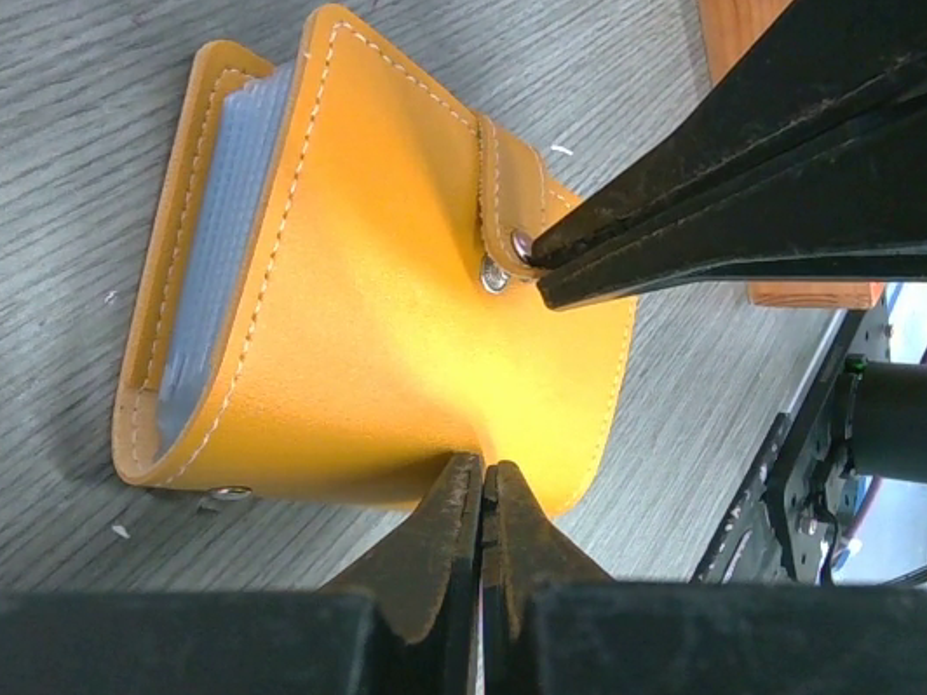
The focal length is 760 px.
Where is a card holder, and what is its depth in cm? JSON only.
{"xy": [333, 363], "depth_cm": 11.6}
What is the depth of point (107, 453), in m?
0.116
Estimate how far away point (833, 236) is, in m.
0.091
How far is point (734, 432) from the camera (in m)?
0.316
